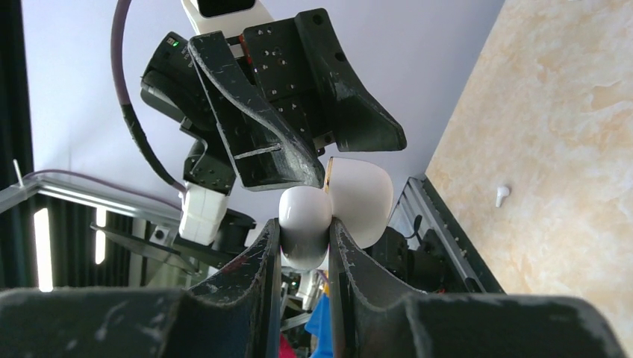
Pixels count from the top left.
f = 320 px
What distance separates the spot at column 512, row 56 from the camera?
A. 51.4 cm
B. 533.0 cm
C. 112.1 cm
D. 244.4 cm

A. 51.4 cm

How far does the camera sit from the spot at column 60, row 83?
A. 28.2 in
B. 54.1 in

A. 28.2 in

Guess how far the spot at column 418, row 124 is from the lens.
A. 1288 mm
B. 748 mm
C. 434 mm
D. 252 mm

B. 748 mm

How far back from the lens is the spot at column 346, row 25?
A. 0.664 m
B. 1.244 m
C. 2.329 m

A. 0.664 m

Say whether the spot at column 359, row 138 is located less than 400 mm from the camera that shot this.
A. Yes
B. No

A. Yes

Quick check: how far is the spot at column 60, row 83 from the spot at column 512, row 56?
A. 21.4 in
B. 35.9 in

B. 35.9 in

